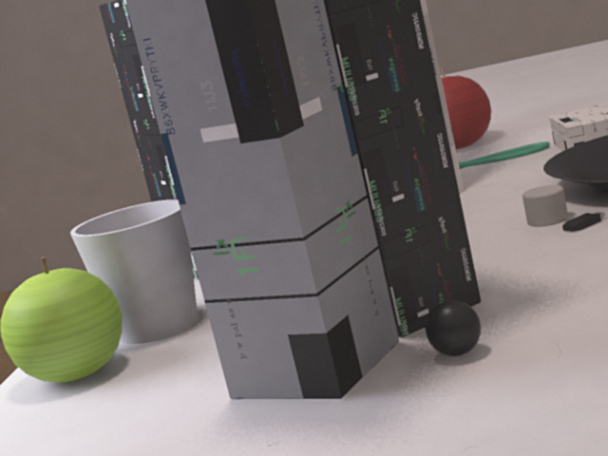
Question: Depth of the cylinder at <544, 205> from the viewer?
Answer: Looks like 76.6 cm.

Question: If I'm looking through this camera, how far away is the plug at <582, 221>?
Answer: It's 74.1 cm away.

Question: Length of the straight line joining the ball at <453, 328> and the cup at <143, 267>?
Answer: The distance is about 22.8 cm.

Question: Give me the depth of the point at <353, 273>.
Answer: The camera is 57.5 cm from the point at <353, 273>.

